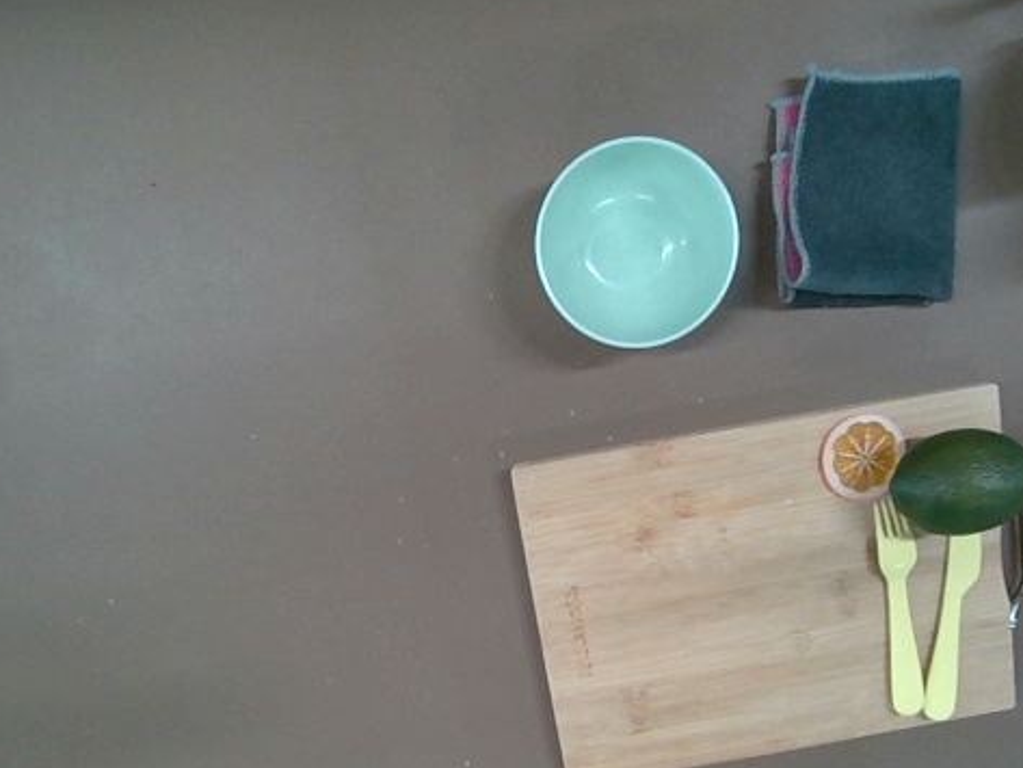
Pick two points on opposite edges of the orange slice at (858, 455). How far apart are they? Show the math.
True span ≈ 5.7 cm
Endpoints: (841, 496), (876, 417)
Apparent span = √((876 - 841)² + (496 - 417)²) = 86 px
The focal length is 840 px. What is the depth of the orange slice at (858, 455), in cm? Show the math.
Depth = focal length · true span / apparent span = 840 · 5.7 / 86 = 55.7 cm
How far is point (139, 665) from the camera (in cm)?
59.5
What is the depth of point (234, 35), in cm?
51.5
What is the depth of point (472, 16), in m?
0.52
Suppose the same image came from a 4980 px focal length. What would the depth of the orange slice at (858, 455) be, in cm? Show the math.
Depth = focal length · true span / apparent span = 4980 · 5.7 / 86 = 330.1 cm
